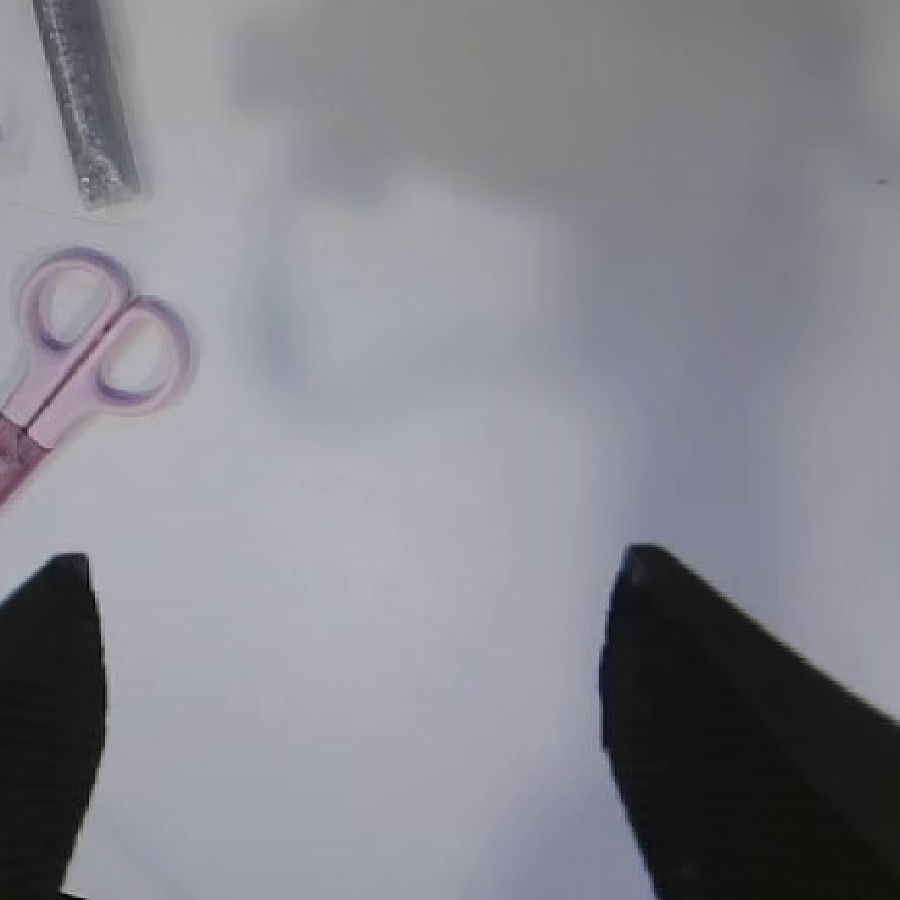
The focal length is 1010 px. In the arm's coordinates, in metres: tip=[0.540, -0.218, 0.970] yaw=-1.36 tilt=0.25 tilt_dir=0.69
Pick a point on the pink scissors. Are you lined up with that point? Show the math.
Pink scissors: at (34, 426)
Going straight down, the gripper lands at: (408, 332)
Error right in the picture ≈ -0.111 m
Error up in the picture ≈ -0.030 m
Picture right, in the arm's axes = (cos(yaw), sin(yaw)) = (cos(-1.36), sin(-1.36)) = (0.209, -0.978)
Picture up, in the arm's axes = (-sin(yaw), cos(yaw)) = (0.978, 0.209)
Move = error right × picture right + error up × picture up = -0.111 × (0.209, -0.978) + (-0.030) × (0.978, 0.209) = (-0.053, 0.102) m
New position = tip + move = (0.540, -0.218) + (-0.053, 0.102) = (0.487, -0.116) m
Length of the move = √((-0.053)² + 0.102²) = 0.115 m
Lined up (within 0.02 m)? 0.115 ≥ 0.02, so no
